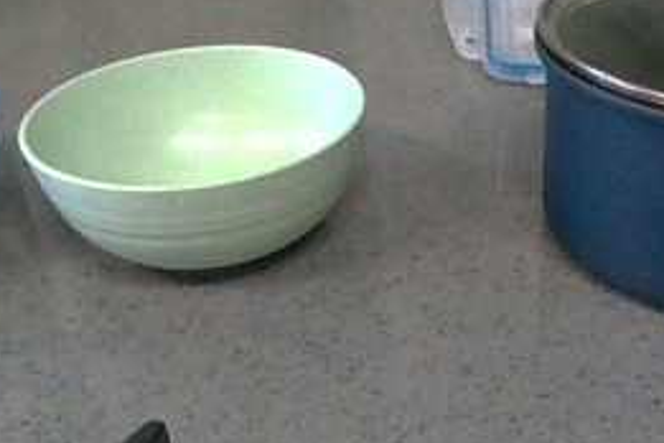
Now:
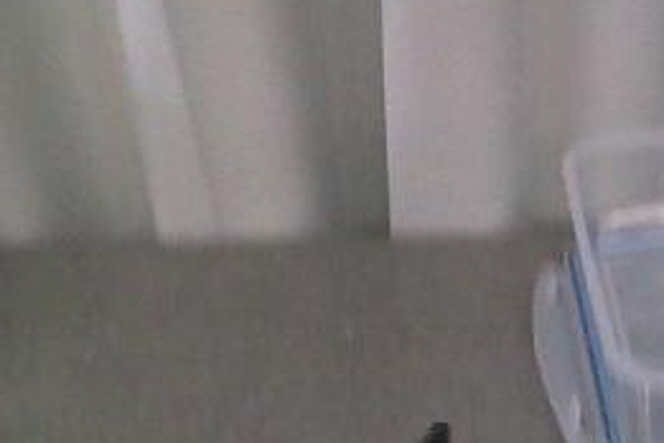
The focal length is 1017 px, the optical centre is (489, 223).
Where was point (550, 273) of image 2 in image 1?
out of view
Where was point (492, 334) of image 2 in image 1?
[413, 10]
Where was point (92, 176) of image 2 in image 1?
out of view
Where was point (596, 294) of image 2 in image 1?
out of view
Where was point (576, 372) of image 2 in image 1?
[473, 24]
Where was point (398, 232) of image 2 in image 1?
out of view
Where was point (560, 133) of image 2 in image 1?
out of view
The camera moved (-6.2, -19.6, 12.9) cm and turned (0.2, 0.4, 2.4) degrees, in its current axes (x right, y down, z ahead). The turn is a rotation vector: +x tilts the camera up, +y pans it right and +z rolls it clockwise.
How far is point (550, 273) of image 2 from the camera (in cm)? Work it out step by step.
In image 1: out of view, so can't triangulate
Depth by eye ≈ 58.4 cm
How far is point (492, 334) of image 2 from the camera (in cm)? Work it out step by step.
In image 1: (413, 10)
Lens distortion: small
With the camera's turn undone = (413, 10) rotated by (-0.2, -0.4, -2.4) degrees = (397, 17)
Disparity in y = 17 − 334 = -317 px
Pixels from centre = 17 − 223 = -206 px
Depth = (focal length × move down − pixels from centre × move ahead) ÷ disparity = (1017 × (-19.6) − (-206) × 12.9) ÷ (-317) = (-19933.2 − (-2657.4)) ÷ (-317) = -17275.8 ÷ (-317) = 54.5 cm
